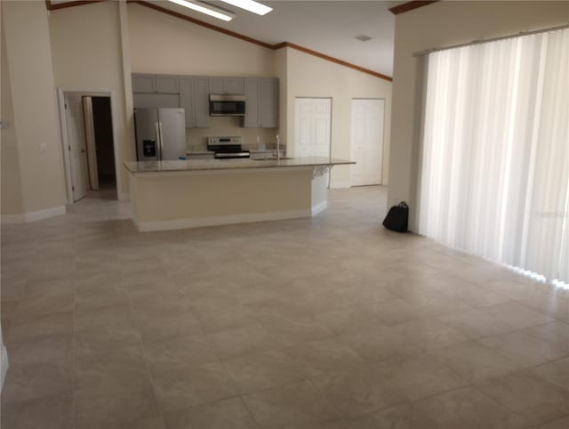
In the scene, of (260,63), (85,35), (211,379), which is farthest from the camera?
(260,63)

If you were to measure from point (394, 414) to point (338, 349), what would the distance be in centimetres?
70

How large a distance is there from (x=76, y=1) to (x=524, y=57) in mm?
6814

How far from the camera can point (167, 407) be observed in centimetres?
238

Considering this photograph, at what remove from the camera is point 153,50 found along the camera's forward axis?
8.41 meters

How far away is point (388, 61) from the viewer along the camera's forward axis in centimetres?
866

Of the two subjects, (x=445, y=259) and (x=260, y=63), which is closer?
(x=445, y=259)

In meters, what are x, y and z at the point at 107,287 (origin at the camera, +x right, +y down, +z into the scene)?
(-1.59, 0.66, 4.04)

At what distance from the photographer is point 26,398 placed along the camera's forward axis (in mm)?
2439

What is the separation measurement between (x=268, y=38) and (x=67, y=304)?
6.60 metres

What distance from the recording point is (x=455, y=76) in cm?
501

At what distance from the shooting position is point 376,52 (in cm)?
817

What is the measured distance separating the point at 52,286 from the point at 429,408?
3358 mm

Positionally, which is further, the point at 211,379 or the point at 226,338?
the point at 226,338

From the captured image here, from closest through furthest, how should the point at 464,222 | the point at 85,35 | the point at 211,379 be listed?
the point at 211,379 → the point at 464,222 → the point at 85,35

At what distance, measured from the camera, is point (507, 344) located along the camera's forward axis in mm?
3045

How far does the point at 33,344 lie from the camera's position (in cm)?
303

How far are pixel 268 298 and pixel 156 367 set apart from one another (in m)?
1.25

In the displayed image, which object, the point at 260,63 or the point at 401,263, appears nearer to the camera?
the point at 401,263

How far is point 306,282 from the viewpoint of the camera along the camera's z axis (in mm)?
4188

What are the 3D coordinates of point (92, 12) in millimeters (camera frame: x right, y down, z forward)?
(-3239, -3419, 7641)

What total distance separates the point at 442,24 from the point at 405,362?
3.99 m

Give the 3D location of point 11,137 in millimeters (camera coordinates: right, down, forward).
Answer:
(-3858, -1085, 6379)
